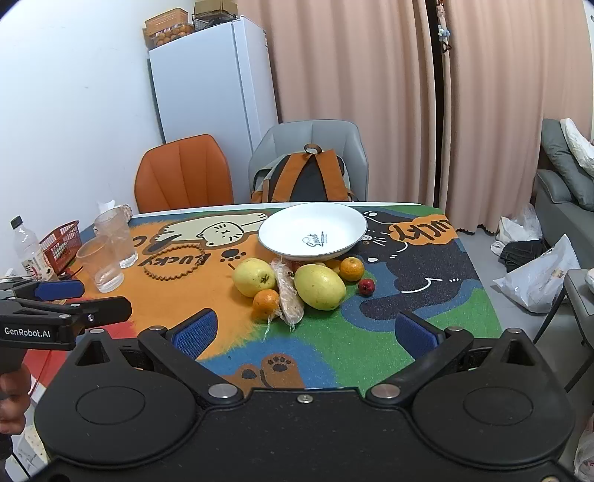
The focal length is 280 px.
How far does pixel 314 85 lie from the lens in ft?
4.75

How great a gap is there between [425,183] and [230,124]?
1.22 metres

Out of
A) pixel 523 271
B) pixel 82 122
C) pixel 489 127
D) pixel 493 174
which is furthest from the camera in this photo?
pixel 493 174

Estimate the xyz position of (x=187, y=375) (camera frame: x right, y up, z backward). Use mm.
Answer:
(-30, -34, -61)

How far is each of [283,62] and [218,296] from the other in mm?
1500

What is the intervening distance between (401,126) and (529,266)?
1.13 metres

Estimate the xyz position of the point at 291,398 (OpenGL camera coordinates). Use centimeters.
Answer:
(-0.3, -3.5, -5.6)

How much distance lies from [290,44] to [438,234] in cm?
145.0

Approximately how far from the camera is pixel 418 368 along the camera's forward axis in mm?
65

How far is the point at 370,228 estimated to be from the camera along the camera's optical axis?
1.856ft

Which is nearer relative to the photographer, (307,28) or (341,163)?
(341,163)

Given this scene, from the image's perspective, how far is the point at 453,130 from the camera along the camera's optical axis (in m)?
1.42

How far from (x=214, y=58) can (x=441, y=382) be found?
1.38 m

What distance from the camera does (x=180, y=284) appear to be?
46.5 centimetres

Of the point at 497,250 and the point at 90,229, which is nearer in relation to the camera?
the point at 90,229

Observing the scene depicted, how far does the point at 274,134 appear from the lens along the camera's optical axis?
1.04 metres

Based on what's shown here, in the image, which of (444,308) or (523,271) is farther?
(523,271)

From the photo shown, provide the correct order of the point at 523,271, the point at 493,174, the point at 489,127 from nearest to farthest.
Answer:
the point at 523,271, the point at 489,127, the point at 493,174

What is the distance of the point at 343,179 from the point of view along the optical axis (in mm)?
896

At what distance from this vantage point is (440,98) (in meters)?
1.36

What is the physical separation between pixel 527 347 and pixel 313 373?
0.882 ft

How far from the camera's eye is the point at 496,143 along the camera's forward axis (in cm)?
138.5

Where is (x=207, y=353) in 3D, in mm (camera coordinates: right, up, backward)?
(-130, -145, -333)
